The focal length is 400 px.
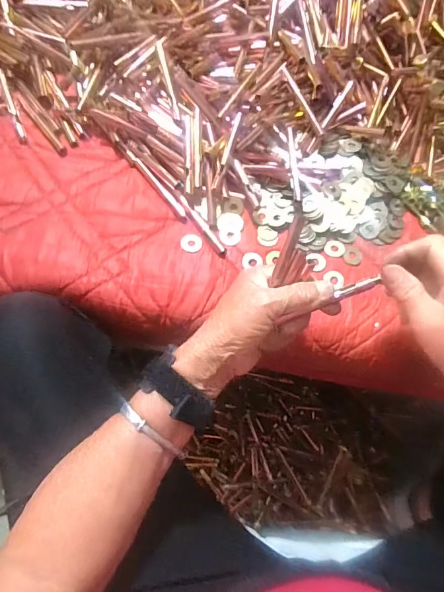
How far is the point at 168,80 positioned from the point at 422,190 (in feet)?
1.02

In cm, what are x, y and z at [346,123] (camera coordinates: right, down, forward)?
(14.5, -20.1, 46.6)

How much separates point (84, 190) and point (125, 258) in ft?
0.32

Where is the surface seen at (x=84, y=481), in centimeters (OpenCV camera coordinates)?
(-9.9, 13.4, 29.2)

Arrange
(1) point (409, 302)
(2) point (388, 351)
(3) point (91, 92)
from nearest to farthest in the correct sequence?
1. (1) point (409, 302)
2. (2) point (388, 351)
3. (3) point (91, 92)

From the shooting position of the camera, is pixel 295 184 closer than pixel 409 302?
No

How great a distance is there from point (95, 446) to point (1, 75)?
0.43 metres

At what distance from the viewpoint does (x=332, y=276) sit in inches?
16.63

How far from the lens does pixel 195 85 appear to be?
443 mm

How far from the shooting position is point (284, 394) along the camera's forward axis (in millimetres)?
683

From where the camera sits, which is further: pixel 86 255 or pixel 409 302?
pixel 86 255

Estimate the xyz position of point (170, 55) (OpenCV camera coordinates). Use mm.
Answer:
(-57, -266, 446)

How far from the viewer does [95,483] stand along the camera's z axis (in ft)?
0.96

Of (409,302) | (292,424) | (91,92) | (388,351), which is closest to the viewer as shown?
(409,302)

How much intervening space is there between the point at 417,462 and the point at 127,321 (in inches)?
23.76

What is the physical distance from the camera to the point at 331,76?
453 millimetres

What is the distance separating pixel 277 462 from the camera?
0.65m

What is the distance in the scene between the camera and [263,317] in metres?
0.31

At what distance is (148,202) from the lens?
443mm

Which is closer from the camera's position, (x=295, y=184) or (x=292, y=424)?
(x=295, y=184)

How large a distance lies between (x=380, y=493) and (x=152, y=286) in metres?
0.61

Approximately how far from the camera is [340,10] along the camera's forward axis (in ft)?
1.57

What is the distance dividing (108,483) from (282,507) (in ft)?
1.39
